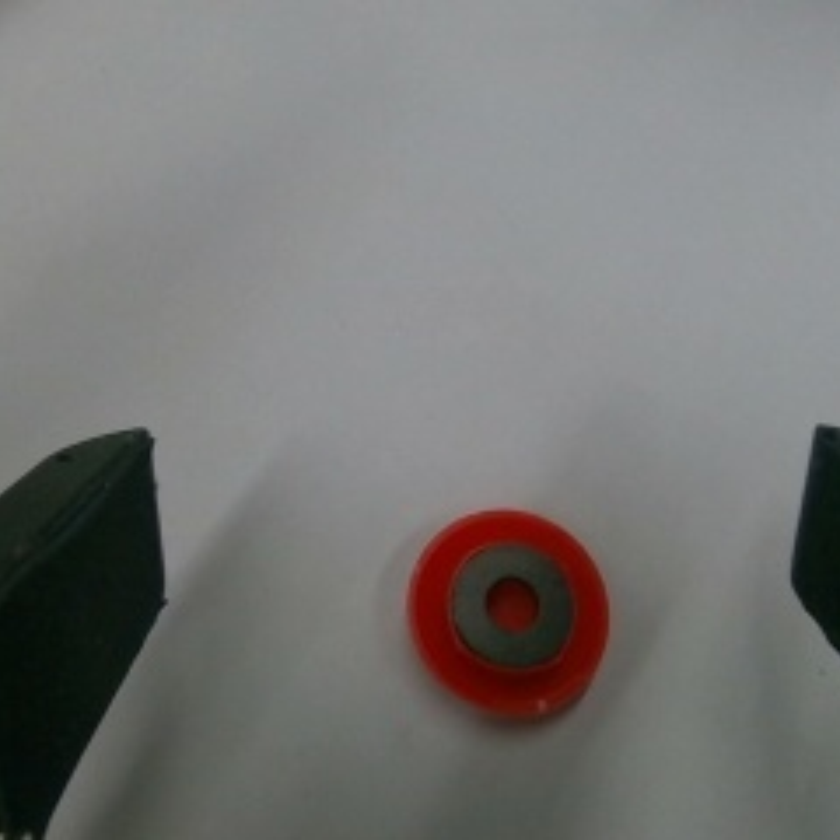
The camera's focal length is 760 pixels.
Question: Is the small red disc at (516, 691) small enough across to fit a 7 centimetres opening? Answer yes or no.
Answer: yes

